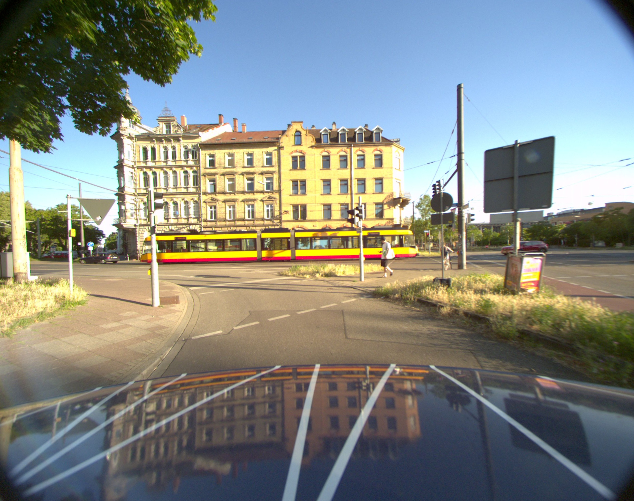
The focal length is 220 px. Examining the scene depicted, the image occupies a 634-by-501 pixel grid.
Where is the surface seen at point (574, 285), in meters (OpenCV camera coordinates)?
(8.78, 1.12, 7.62)

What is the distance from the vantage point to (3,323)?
14.5 ft

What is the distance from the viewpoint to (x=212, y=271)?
52.3 ft

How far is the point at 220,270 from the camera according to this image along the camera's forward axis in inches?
658

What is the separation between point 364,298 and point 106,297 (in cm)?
853

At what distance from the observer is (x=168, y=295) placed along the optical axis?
25.9ft

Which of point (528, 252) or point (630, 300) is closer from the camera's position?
point (630, 300)

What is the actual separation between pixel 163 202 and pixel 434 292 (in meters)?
35.9

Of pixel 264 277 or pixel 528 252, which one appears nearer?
pixel 264 277

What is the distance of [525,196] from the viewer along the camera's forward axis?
5.31 metres

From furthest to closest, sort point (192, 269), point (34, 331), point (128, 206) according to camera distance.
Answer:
point (128, 206)
point (192, 269)
point (34, 331)

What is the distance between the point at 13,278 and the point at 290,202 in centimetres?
2384

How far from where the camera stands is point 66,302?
5778 mm

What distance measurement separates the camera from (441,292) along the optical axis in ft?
19.4

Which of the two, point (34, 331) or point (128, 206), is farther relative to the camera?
point (128, 206)

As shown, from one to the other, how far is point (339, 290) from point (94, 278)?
14.5m

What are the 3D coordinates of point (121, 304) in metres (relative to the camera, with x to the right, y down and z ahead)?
(-5.81, 1.53, 6.59)

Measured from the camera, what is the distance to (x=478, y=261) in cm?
1726

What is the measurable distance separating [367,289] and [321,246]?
14.7m

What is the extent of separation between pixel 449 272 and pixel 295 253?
14301 mm

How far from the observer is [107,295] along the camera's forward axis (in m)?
7.74

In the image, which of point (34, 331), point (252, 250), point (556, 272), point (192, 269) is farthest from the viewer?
point (252, 250)

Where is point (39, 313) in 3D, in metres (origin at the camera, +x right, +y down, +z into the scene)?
(-6.35, 1.38, 5.06)
